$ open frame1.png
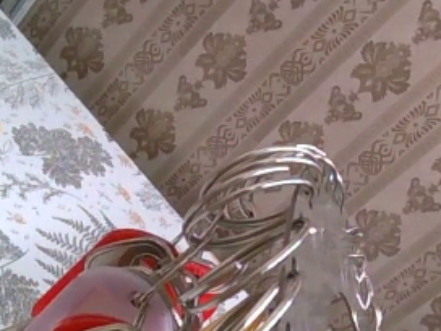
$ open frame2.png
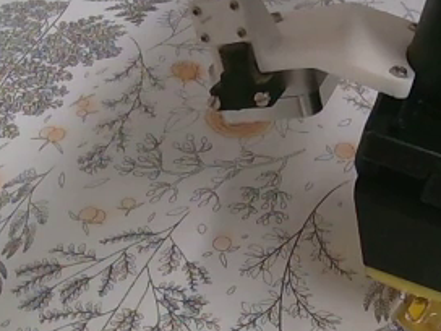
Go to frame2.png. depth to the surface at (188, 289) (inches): 11.2
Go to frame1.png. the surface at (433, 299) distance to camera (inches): 29.2
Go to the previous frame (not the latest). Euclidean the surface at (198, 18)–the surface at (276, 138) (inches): 6.8
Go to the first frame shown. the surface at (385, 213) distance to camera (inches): 29.4
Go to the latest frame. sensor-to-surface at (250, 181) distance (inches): 13.2
